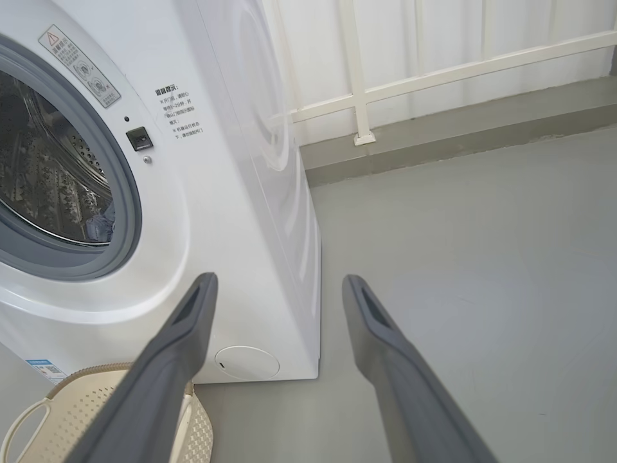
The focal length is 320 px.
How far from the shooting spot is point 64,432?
457mm

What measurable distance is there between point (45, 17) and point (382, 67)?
2.884 feet

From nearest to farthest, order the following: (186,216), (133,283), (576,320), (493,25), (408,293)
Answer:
(186,216) → (133,283) → (576,320) → (408,293) → (493,25)

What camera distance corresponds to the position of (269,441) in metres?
0.461

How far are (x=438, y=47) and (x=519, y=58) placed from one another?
0.228m

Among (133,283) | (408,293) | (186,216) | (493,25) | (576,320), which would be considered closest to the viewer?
(186,216)

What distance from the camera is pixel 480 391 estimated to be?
46.2 centimetres

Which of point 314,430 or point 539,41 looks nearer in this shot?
point 314,430

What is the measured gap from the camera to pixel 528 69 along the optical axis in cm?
101.8

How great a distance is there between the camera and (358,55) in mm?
885

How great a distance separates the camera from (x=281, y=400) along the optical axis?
50.9 centimetres

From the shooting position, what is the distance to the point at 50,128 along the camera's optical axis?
1.869 feet

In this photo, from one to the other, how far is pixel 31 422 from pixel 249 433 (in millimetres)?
338

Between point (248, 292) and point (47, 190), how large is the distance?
0.467 metres

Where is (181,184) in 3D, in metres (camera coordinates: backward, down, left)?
(-0.315, -0.049, 0.130)

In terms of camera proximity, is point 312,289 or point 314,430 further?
point 312,289

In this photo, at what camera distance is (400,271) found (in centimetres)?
68.1

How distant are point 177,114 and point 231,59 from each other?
0.100m

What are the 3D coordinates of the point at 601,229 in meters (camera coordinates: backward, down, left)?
(-0.651, -0.004, -0.556)

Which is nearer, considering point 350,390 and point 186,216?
point 186,216

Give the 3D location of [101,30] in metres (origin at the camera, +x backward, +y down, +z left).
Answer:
(-0.231, -0.162, 0.165)

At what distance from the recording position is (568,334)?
50.3cm

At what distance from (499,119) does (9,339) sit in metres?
1.294
